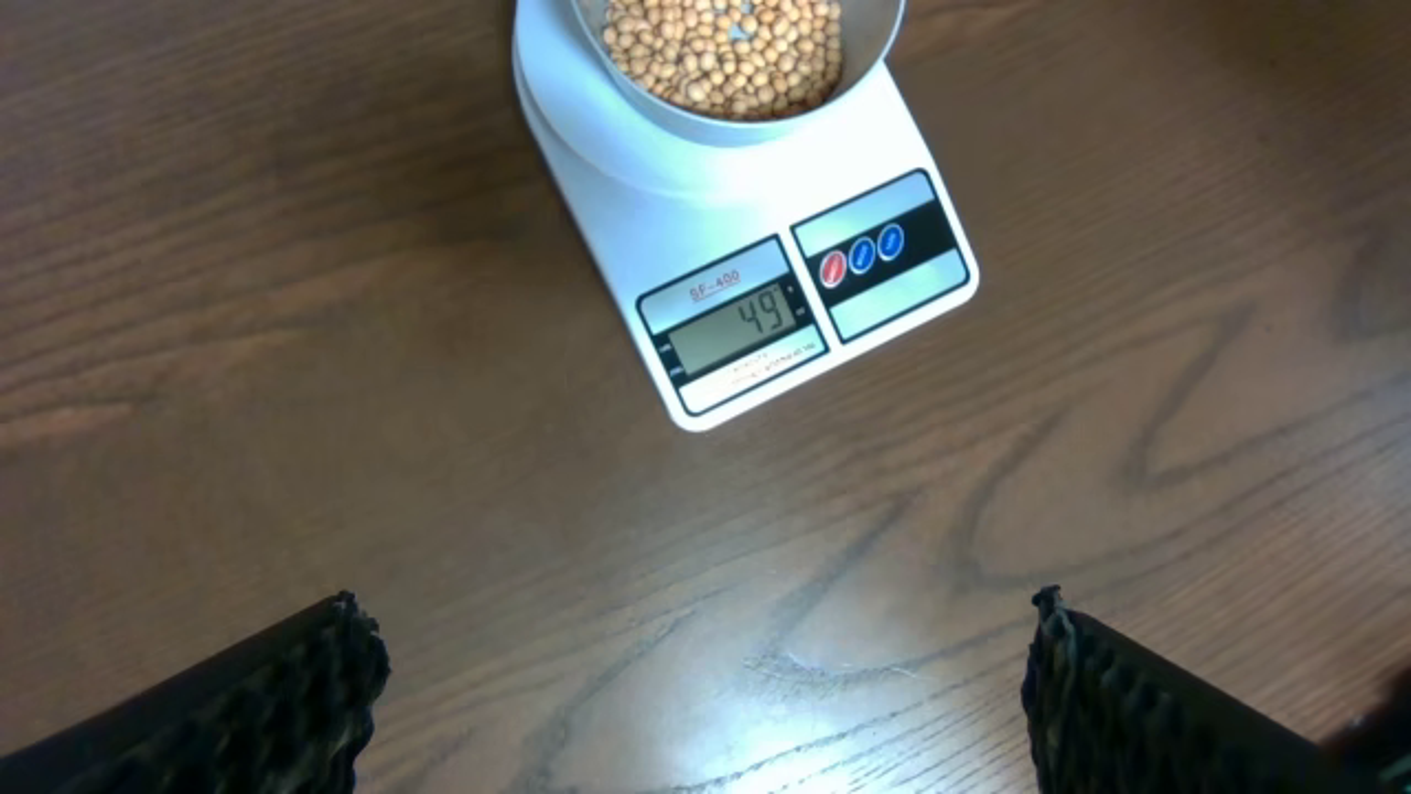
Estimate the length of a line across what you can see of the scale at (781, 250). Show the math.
Real size ≈ 15.0 cm
Edges: (582, 231), (892, 80)
Apparent size = √((892 - 582)² + (231 - 80)²) = 345 px
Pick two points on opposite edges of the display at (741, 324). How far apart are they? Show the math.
Real size ≈ 5.1 cm
Edges: (678, 354), (787, 304)
Apparent size = √((787 - 678)² + (354 - 304)²) = 120 px
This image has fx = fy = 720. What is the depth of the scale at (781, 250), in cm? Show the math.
Depth = focal length · real size / apparent size = 720 · 15.0 / 345 = 31.3 cm
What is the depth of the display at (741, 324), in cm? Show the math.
Depth = focal length · real size / apparent size = 720 · 5.1 / 120 = 30.6 cm
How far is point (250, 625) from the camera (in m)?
0.290
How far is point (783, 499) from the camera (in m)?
0.318
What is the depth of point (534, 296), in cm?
31.2
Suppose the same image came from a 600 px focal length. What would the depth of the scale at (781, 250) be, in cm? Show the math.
Depth = focal length · real size / apparent size = 600 · 15.0 / 345 = 26.1 cm
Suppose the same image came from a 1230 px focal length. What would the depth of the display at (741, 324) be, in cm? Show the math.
Depth = focal length · real size / apparent size = 1230 · 5.1 / 120 = 52.3 cm
